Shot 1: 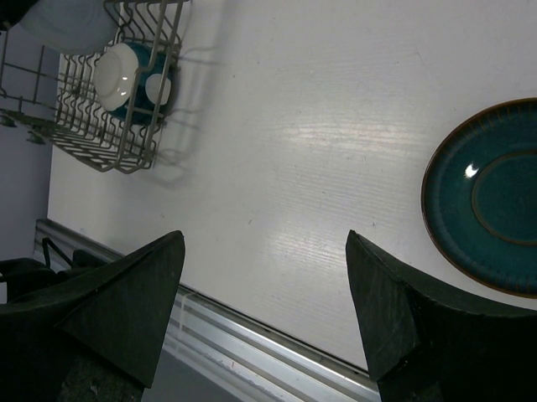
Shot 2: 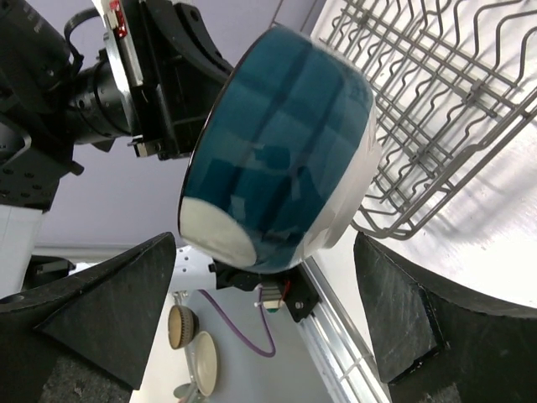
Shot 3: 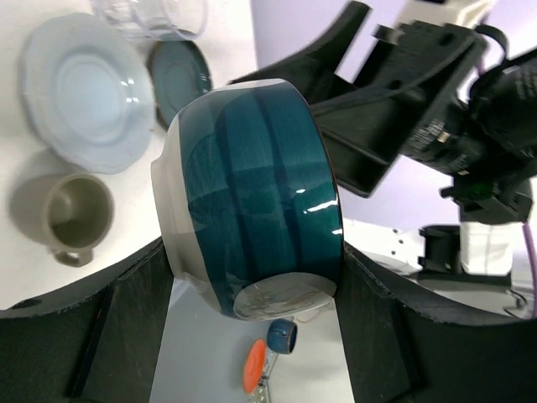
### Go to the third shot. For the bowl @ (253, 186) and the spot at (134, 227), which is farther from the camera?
the spot at (134, 227)

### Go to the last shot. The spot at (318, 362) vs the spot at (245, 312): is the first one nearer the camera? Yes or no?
no

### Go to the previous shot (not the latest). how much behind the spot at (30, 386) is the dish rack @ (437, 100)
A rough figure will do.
around 317 mm

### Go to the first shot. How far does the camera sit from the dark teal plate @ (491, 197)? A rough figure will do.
around 249 mm

